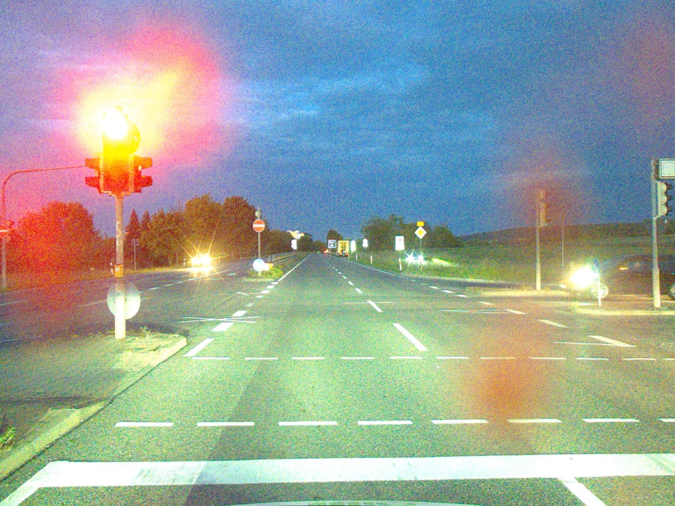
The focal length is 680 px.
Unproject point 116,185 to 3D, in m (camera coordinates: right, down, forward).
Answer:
(-3.34, -0.97, 10.23)

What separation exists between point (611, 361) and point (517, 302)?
11610 millimetres

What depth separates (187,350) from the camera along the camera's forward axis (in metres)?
10.4

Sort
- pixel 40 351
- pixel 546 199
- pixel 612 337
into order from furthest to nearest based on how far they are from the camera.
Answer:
pixel 546 199 > pixel 612 337 > pixel 40 351

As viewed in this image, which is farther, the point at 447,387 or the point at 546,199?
the point at 546,199

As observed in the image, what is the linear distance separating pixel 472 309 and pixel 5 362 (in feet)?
41.2

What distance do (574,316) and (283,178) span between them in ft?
67.6

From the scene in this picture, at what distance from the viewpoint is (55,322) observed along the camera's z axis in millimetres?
15505

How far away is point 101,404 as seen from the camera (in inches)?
258

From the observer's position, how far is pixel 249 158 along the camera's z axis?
34697 mm

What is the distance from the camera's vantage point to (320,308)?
18516mm

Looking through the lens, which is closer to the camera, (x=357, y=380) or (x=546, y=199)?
(x=357, y=380)

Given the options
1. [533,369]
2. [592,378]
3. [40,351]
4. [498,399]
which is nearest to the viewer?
[498,399]

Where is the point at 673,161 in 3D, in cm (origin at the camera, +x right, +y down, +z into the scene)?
(878, -228, 1790)

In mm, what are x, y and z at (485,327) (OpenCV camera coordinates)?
(3039, 1467, 14031)

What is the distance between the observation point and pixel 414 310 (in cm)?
1799

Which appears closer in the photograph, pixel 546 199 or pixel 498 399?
pixel 498 399

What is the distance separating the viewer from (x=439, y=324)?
14668 millimetres

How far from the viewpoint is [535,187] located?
25.9 metres

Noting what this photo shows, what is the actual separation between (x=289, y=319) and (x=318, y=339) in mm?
3576

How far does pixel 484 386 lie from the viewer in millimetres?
7816

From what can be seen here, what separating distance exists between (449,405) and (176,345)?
4.86m

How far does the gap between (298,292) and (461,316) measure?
9.89 meters
